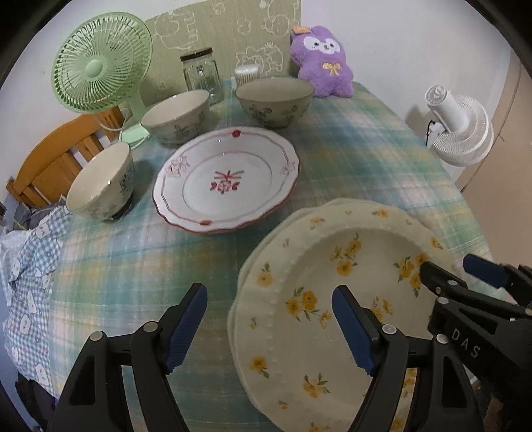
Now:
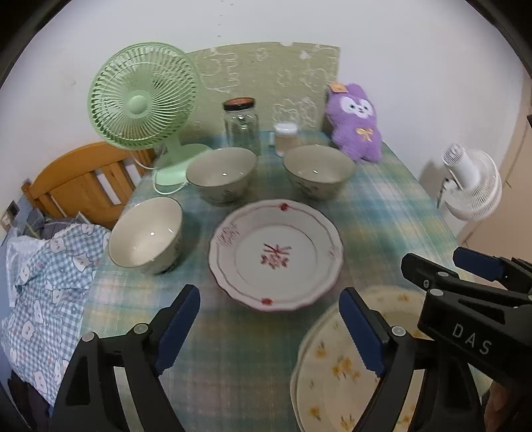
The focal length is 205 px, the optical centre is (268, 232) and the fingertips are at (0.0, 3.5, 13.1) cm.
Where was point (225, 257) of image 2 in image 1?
[172, 187]
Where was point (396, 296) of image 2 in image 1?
[371, 211]
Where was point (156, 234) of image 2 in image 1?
[105, 176]
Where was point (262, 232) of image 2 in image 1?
[214, 161]
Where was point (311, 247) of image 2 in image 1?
[266, 168]
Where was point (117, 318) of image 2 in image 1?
[79, 273]
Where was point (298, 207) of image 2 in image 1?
[251, 132]
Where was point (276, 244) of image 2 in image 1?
[227, 170]
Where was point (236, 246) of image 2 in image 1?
[185, 177]
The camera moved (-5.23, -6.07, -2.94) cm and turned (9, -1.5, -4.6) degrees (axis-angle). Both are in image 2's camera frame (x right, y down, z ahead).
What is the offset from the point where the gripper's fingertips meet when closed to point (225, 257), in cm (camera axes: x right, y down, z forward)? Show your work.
Match in image 1: (172, 187)
Lens distortion: too large to triangulate
Depth by eye: about 26.8 cm
Right of the camera = (x - centre x) * depth / focal length = (225 - 268) * 26.8 / 205 = -5.6 cm
Down from the camera = (y - centre y) * depth / focal length = (257 - 232) * 26.8 / 205 = 3.3 cm
From the fingertips = (right, down, depth) - fingertips = (-5.6, 3.3, 26.8) - (0.0, 3.5, 13.1) = (-5.6, -0.2, 13.7) cm
Would closing now pinch that exact spot? no
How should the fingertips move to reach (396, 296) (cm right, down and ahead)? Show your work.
Match in image 1: (371, 211)
Lens distortion: too large to triangulate
Depth by eye: about 19.6 cm
Right of the camera: about 15.0 cm
Down from the camera: about 7.6 cm
From the fingertips = (right, down, depth) - fingertips = (15.0, 7.6, 19.6) - (0.0, 3.5, 13.1) = (15.0, 4.1, 6.5) cm
Would closing now pinch that exact spot? no
